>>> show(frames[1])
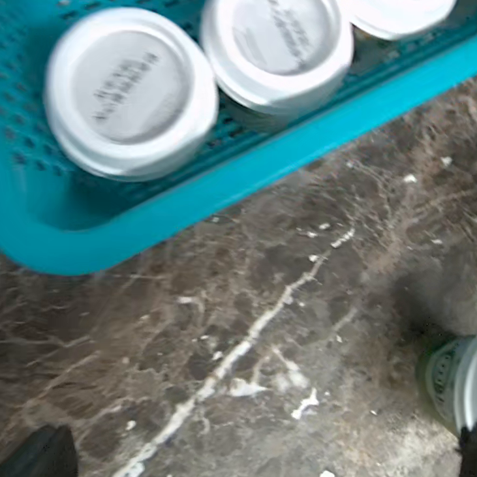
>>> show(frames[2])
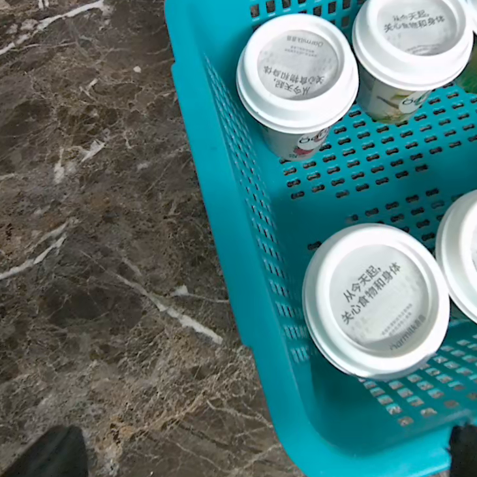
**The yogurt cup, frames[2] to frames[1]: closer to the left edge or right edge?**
left edge

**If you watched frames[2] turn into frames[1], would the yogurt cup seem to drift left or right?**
left

